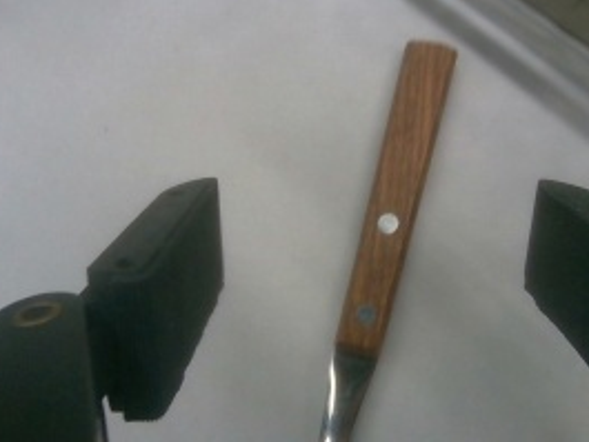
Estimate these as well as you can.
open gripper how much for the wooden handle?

About 1.4 cm.

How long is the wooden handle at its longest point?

It measures roughly 9.7 cm.

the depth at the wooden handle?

That's 14.5 cm.

